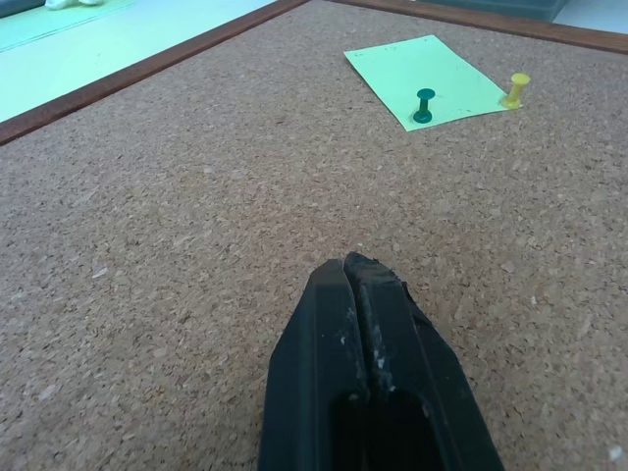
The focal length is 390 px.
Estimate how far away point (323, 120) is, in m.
0.166
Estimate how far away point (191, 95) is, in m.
0.192
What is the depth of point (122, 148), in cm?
16.5
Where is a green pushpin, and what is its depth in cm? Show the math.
Location: (424, 107)
Edges: (421, 123), (425, 89)
Span in pixels = √((425 − 421)² + (123 − 89)²) = 34 px
True span ≈ 1.3 cm
Depth = focal length × true span ÷ span in pixels = 390 × 1.3 ÷ 34 = 14.9 cm
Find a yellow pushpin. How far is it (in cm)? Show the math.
Location: (517, 88)
Edges: (509, 109), (523, 73)
Span in pixels = √((523 − 509)² + (109 − 73)²) = 39 px
True span ≈ 1.5 cm
Depth = focal length × true span ÷ span in pixels = 390 × 1.5 ÷ 39 = 15.0 cm
